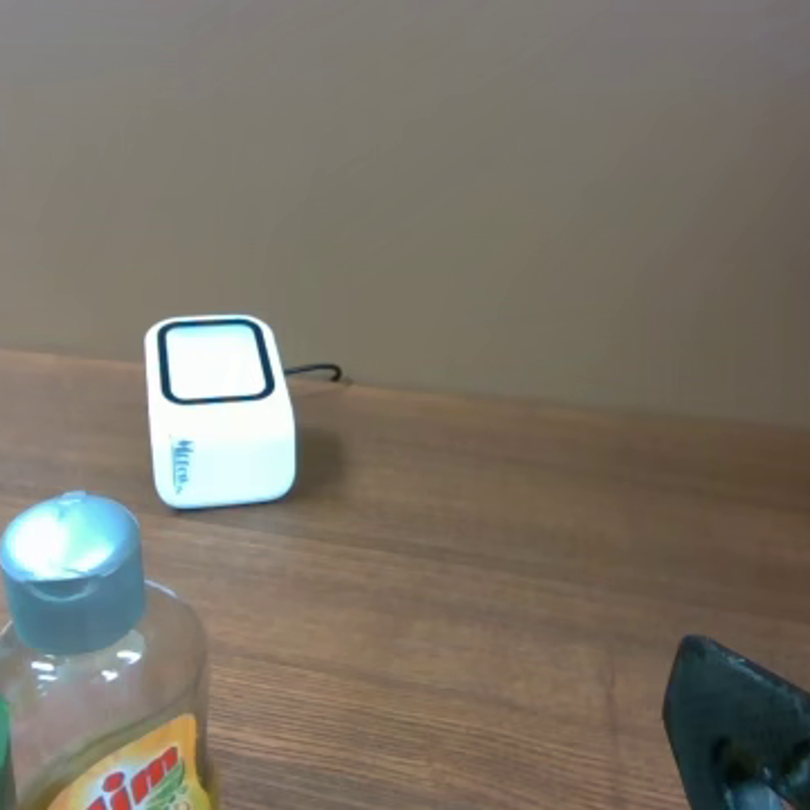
For the white barcode scanner, the width is 0.09m.
